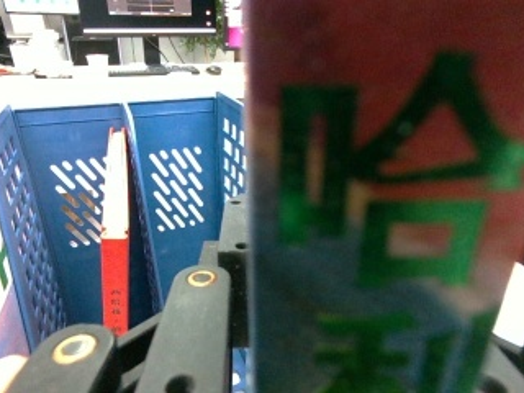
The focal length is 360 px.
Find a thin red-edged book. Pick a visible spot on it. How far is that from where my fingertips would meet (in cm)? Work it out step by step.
Where the fingertips would meet: at (285, 220), depth: about 11.4 cm
Thin red-edged book: at (113, 218), depth: about 16.8 cm
Forward = object depth - fingertip depth = 16.8 - 11.4 = 5.4 cm
Right of the fingertips: about -7.6 cm
Down from the fingertips: about 0.3 cm
Distance = sqrt(forward^2 + right^2 + down^2) = sqrt(5.4^2 + (-7.6)^2 + 0.3^2) = 9.3 cm
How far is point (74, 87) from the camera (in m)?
1.300
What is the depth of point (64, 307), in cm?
34.5
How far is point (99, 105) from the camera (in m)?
0.293
